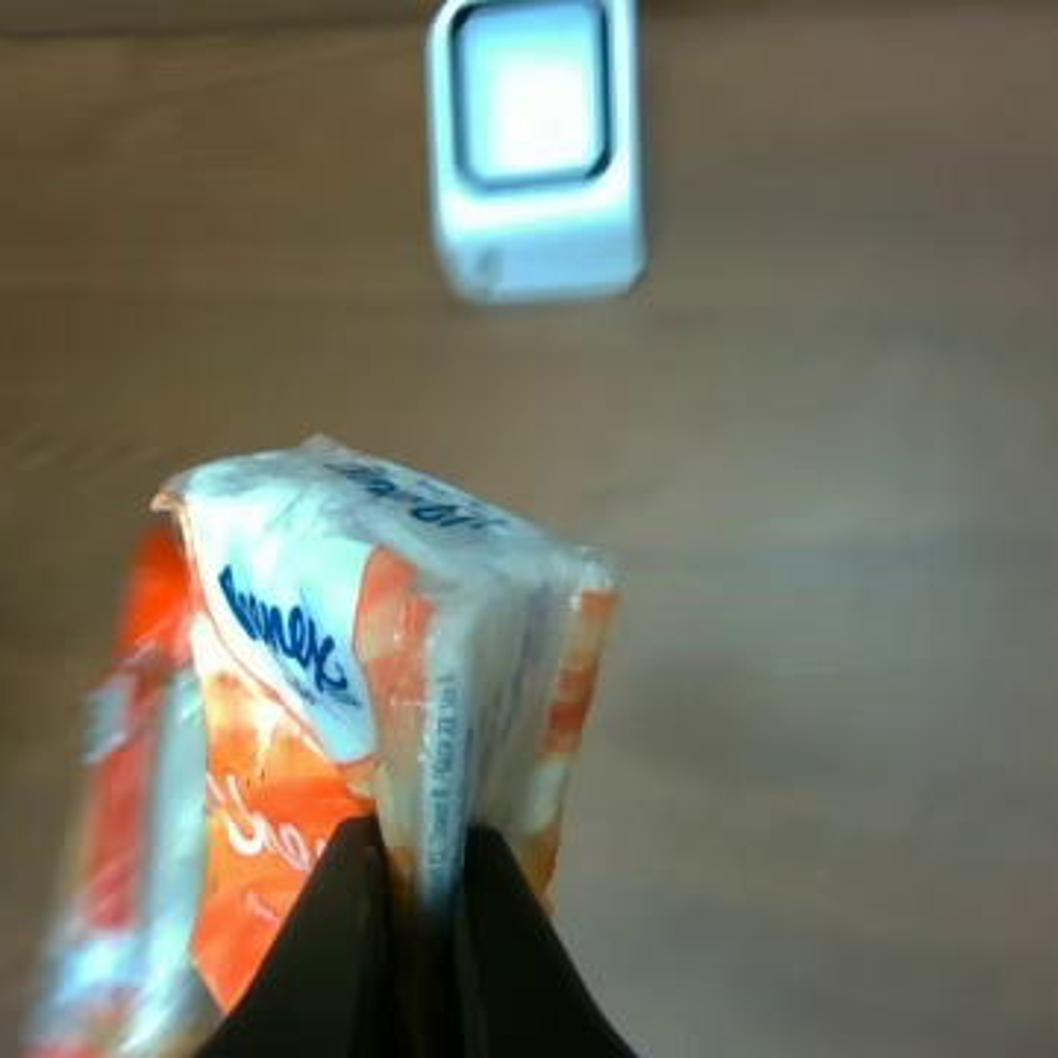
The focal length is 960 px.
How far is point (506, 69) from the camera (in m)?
0.41
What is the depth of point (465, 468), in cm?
46.4
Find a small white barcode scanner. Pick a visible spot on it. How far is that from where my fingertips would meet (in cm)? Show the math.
Where the fingertips would meet: pixel (430, 876), depth ≈ 9.5 cm
Small white barcode scanner: pixel (536, 151), depth ≈ 40.7 cm
Ahead = object depth - fingertip depth = 40.7 - 9.5 = 31.2 cm
Right of the fingertips ≈ 4.5 cm
Down from the fingertips ≈ -19.5 cm
Straight-line distance = √(ahead² + right² + down²) = √(31.2² + 4.5² + (-19.5)²) = 37.1 cm
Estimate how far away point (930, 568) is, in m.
0.40
